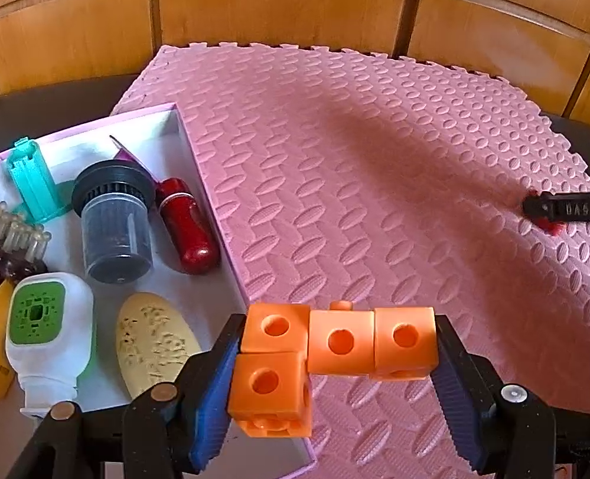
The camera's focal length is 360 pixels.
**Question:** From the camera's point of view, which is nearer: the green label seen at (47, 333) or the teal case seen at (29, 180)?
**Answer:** green label

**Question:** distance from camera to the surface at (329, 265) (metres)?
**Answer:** 0.234

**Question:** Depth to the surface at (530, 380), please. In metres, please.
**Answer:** 0.180

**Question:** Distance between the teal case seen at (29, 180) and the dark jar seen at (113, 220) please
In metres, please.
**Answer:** 0.092

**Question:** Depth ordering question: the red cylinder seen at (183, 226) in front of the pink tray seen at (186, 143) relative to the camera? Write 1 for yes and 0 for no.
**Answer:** 1

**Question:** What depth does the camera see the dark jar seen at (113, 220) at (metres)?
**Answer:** 0.186

